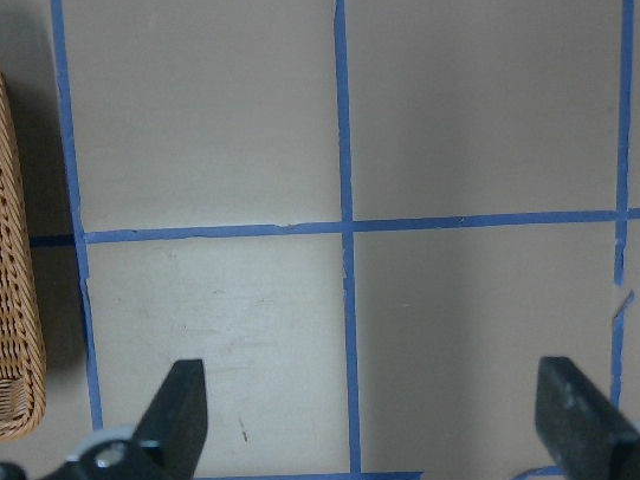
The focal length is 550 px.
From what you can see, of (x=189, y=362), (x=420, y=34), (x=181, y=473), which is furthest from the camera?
(x=420, y=34)

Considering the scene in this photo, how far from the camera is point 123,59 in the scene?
0.471 meters

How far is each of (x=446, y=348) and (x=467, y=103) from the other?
8.46 inches

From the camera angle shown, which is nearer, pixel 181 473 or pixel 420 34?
pixel 181 473

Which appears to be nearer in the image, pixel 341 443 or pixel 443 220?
pixel 443 220

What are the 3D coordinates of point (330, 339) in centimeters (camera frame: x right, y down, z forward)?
(1.0, 9.0, 49.7)

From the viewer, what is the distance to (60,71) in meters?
0.474

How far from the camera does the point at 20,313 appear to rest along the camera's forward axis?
454 millimetres

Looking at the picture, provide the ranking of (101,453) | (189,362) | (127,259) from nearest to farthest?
1. (101,453)
2. (189,362)
3. (127,259)

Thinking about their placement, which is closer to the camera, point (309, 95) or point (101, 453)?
point (101, 453)

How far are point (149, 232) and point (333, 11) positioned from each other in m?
0.246

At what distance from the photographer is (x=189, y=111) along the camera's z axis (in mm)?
475

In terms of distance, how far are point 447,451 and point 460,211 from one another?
0.222 m

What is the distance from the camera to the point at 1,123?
1.387 feet

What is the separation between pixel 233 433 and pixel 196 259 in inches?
6.50

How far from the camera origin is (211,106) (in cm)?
47.4

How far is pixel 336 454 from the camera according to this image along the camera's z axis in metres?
0.512

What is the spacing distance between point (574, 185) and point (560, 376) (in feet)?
1.264

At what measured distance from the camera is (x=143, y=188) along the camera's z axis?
485mm

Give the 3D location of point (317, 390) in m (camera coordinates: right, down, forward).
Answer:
(-0.002, 0.137, 0.504)

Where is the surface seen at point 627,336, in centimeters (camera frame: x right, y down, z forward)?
(27.4, 8.6, 48.7)

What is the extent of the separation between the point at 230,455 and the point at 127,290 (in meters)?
0.180

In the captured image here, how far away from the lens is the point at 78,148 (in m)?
0.482
